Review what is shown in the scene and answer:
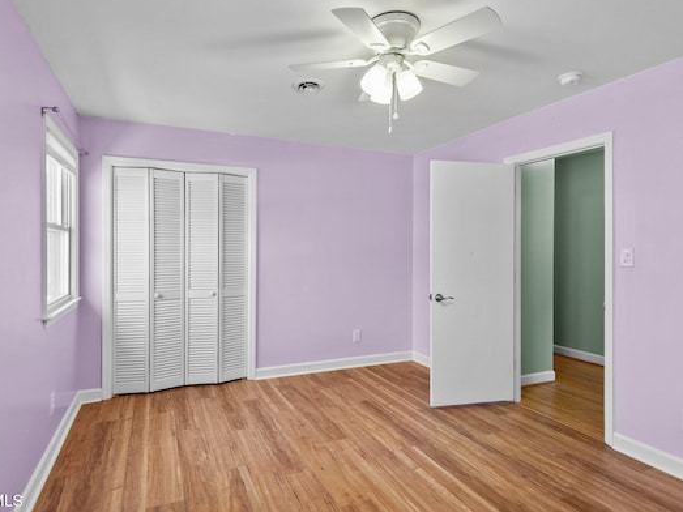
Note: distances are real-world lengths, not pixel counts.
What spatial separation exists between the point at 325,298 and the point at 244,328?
2.96 ft

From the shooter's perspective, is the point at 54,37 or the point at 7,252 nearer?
the point at 7,252

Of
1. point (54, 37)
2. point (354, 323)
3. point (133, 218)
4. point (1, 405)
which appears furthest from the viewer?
point (354, 323)

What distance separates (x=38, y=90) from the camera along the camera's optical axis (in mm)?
2061

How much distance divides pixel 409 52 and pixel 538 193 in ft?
8.09

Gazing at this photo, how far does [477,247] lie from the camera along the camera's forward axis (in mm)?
3400

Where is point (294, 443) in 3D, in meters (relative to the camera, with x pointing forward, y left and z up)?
(2.66, 0.32, -1.25)

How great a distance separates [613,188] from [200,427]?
3268 millimetres

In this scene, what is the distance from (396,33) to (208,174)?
2317 mm

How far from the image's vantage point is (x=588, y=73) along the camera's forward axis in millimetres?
2531

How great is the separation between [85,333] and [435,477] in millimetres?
2909

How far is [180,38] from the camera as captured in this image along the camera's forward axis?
6.59 feet

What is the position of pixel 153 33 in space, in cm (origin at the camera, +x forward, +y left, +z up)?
(195, 96, 113)

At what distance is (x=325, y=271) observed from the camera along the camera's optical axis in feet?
13.9

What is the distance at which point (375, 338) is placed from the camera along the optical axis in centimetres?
452

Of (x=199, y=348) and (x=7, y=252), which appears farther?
(x=199, y=348)

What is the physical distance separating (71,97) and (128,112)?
418 millimetres

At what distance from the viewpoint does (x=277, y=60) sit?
2283 millimetres

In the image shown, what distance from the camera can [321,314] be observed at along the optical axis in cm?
422

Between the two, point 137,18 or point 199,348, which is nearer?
point 137,18

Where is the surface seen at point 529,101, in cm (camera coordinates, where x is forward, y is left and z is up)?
(300, -138, 115)

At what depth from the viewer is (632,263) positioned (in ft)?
8.54

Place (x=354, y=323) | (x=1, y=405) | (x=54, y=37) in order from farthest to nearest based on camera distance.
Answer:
(x=354, y=323) > (x=54, y=37) > (x=1, y=405)
